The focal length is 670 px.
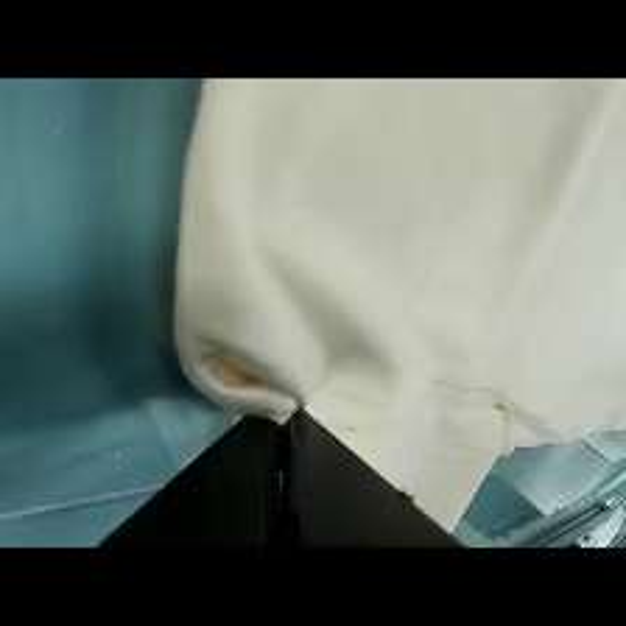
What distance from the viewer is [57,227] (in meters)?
0.110

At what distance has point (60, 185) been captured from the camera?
0.107 m

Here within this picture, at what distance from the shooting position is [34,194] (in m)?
0.105

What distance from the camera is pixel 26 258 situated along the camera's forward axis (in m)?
0.110

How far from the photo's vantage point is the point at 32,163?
102 millimetres

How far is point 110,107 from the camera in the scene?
0.105m
